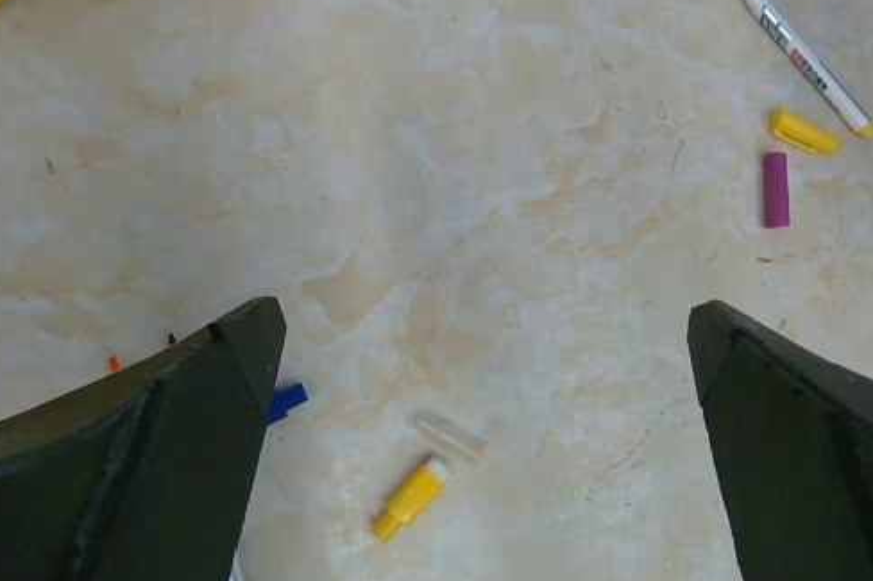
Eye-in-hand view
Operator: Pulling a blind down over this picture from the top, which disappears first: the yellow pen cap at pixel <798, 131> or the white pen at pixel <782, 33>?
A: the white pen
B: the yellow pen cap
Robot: A
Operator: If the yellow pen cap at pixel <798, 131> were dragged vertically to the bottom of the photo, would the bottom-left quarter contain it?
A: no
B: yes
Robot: A
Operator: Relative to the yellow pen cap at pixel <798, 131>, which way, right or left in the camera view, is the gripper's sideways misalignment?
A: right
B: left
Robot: B
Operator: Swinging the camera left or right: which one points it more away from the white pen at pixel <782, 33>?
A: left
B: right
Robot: A
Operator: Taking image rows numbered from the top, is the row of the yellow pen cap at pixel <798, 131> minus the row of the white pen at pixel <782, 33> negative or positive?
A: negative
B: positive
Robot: B
